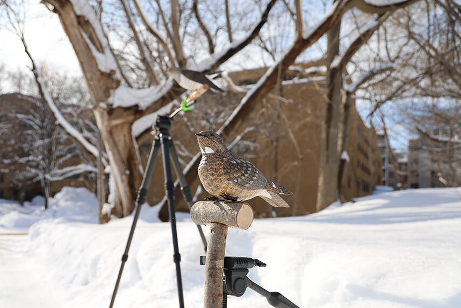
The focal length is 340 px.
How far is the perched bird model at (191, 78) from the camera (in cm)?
231.8
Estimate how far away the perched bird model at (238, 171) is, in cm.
128.8
